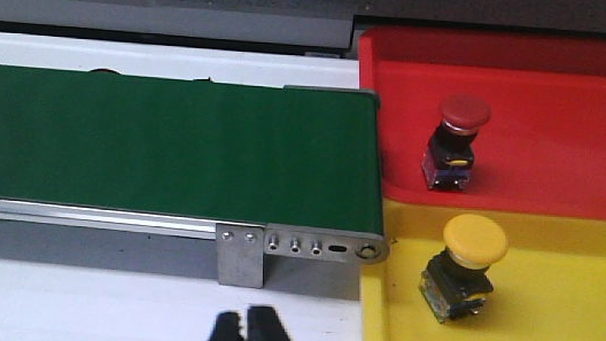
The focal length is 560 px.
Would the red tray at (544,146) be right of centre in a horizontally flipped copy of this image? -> No.
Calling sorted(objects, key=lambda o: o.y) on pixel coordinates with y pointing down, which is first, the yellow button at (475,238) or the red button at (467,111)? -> The red button.
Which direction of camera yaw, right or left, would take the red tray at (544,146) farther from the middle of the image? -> Left.
